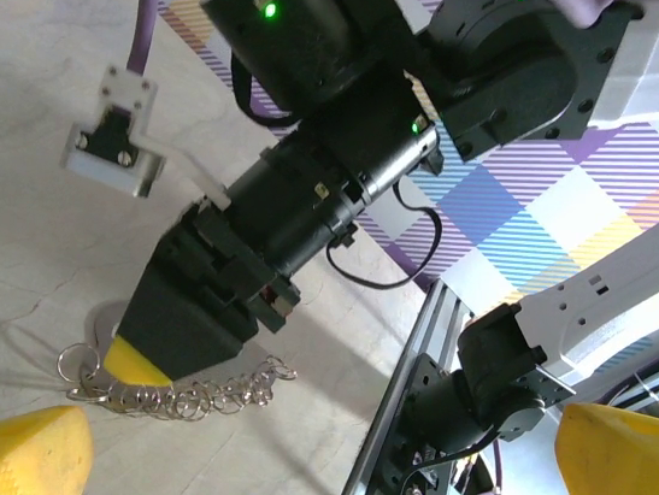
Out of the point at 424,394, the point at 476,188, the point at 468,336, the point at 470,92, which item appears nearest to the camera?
the point at 470,92

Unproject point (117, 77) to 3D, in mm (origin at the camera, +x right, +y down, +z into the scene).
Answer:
(-88, -71, 195)

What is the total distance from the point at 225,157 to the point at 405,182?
28.9 centimetres

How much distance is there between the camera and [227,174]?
53.0 centimetres

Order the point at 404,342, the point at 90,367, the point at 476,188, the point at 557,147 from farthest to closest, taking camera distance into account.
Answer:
1. the point at 476,188
2. the point at 557,147
3. the point at 404,342
4. the point at 90,367

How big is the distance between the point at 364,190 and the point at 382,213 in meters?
0.521

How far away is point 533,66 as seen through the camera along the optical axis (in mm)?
187

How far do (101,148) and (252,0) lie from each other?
9.0cm

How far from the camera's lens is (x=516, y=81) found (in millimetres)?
190

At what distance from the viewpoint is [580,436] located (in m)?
0.087

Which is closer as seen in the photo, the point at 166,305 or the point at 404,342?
the point at 166,305

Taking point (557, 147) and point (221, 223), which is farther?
point (557, 147)

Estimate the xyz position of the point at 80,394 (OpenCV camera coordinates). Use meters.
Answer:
(-0.145, 0.085, 0.268)

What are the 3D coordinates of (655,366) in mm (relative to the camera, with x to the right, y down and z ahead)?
(452, 165, 657)

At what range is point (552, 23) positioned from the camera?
191mm

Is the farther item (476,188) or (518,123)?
(476,188)

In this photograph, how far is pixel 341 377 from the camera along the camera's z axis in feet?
1.432

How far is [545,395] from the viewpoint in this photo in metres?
0.374

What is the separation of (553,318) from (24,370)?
363 millimetres

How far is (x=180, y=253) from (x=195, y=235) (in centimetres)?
1.1

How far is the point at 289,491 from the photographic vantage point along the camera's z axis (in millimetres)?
321

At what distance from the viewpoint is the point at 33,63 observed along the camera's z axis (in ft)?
1.402

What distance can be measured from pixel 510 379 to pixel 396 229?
40.2cm
